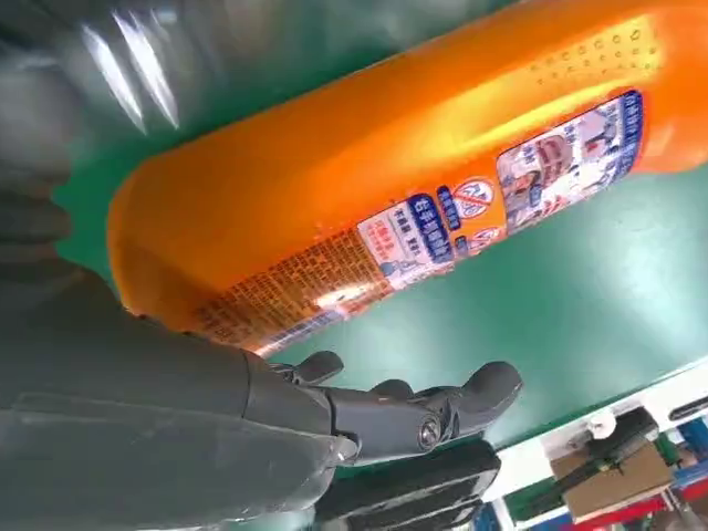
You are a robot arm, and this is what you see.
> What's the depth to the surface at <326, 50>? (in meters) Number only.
0.167
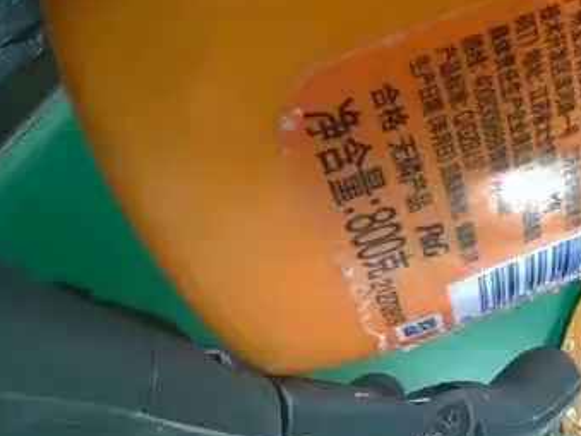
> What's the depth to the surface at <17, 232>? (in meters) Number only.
0.210
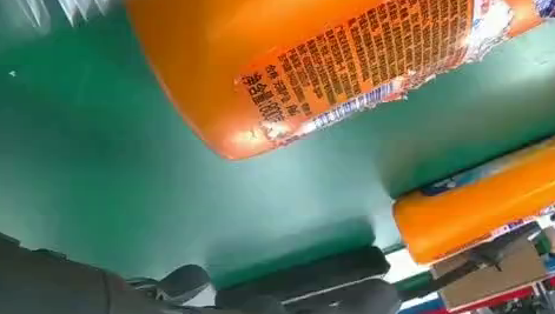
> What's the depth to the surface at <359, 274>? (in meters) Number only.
0.690
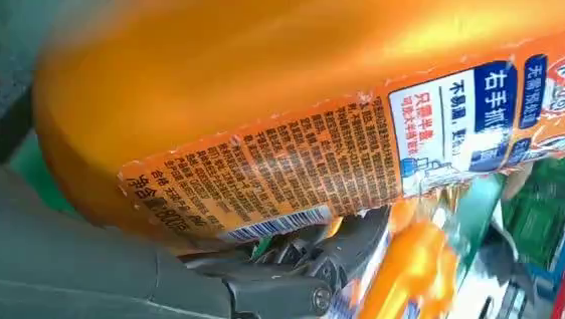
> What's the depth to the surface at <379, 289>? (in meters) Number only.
0.407
